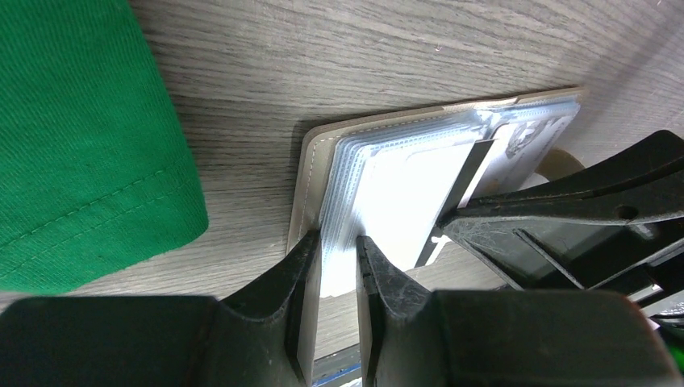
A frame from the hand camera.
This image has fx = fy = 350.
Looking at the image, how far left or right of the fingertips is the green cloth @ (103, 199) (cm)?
5 to the left
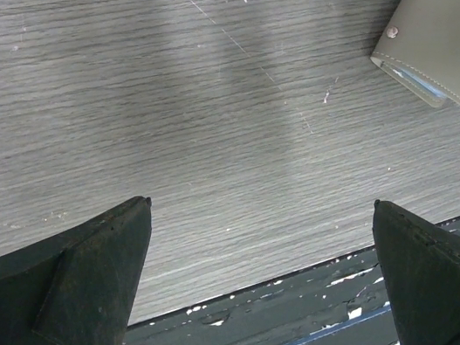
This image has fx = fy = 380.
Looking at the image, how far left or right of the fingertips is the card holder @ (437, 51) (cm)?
10 to the right
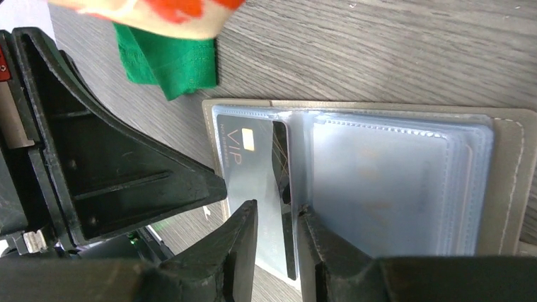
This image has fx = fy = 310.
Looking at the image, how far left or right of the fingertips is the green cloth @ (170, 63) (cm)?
6 to the left
